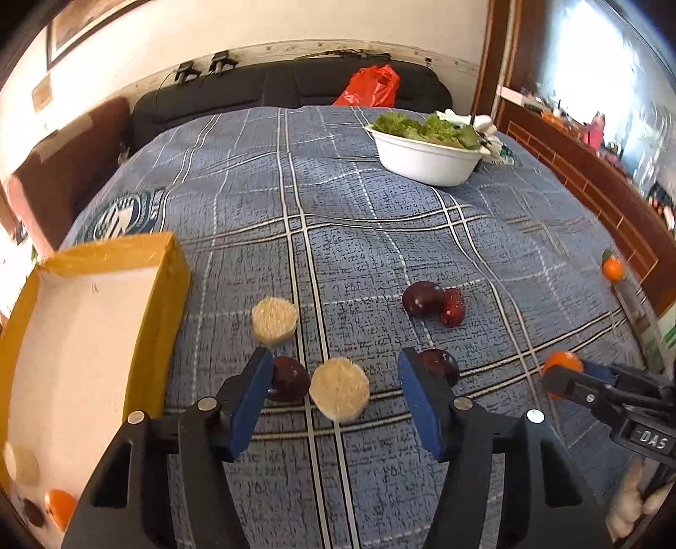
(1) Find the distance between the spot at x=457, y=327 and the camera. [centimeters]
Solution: ~17.1 cm
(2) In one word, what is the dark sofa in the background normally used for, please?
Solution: Sitting
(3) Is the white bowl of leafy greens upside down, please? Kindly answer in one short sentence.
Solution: No, the bowl is upright.
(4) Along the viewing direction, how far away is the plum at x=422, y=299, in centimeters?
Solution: ~16.2 cm
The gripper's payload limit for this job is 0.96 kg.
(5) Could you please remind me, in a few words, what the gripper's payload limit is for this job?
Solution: 0.96 kg
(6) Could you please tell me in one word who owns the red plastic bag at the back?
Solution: Unknown
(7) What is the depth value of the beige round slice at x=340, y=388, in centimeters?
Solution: ~11.6 cm
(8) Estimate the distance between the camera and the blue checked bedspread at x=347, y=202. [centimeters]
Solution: ~25.5 cm
